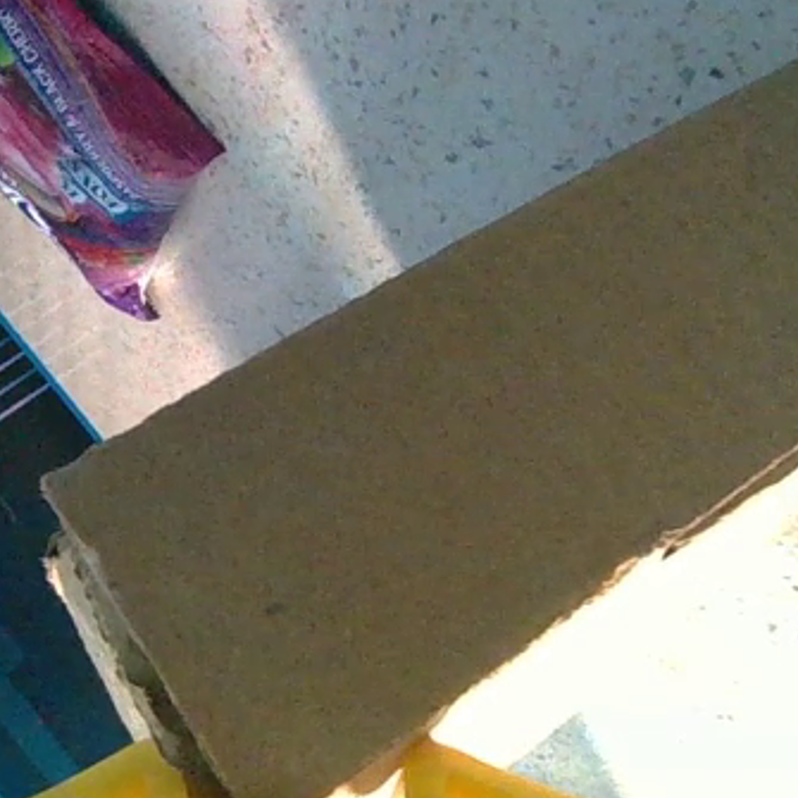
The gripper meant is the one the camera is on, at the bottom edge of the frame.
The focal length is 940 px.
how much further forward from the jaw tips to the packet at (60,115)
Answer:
About 26.2 cm
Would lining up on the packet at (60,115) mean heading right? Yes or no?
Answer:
No
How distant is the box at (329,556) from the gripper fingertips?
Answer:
About 2.4 cm
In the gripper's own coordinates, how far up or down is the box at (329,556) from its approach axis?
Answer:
Up 2.0 cm
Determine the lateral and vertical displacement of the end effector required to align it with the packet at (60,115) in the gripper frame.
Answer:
Left 8.0 cm, up 3.4 cm
